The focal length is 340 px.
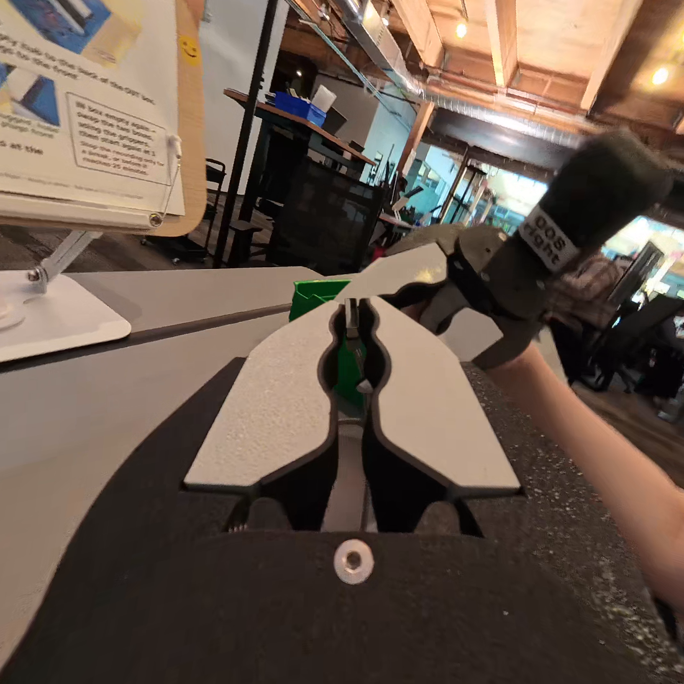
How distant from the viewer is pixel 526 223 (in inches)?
8.26

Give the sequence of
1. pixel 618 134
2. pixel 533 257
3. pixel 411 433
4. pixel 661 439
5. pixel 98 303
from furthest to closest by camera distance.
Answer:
1. pixel 661 439
2. pixel 98 303
3. pixel 533 257
4. pixel 618 134
5. pixel 411 433

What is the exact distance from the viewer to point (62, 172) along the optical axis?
26.3 cm

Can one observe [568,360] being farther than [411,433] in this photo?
Yes

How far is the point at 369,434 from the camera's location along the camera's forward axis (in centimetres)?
7.9

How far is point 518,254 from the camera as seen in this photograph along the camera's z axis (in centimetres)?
21.8

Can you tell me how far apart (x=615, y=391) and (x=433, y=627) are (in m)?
4.767

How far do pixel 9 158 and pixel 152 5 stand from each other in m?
0.190

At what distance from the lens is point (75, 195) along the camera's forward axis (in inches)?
10.71

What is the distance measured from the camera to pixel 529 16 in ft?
12.301

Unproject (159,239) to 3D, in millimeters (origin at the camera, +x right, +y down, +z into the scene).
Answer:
(-1292, -744, 2442)

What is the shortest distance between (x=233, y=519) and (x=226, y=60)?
6.107 m

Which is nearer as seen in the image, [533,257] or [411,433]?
[411,433]

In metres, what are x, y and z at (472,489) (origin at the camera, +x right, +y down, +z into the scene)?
(0.025, 0.027, 0.064)

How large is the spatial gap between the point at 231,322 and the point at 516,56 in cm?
647.5

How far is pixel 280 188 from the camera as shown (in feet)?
9.595

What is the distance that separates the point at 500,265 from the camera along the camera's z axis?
0.210 meters
